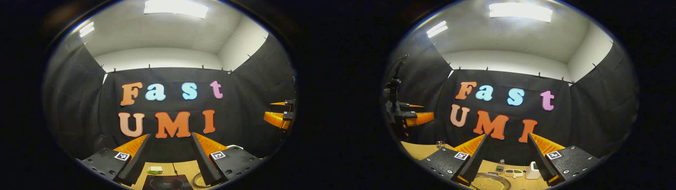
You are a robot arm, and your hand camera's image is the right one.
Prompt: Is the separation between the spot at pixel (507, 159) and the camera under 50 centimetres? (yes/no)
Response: no

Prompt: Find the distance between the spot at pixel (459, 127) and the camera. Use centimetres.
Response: about 83.9 centimetres

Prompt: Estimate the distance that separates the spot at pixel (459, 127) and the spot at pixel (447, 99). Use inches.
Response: about 16.8 inches

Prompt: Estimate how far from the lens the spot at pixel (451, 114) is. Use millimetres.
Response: about 862 millimetres

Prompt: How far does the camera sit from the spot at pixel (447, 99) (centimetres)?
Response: about 91.6 centimetres

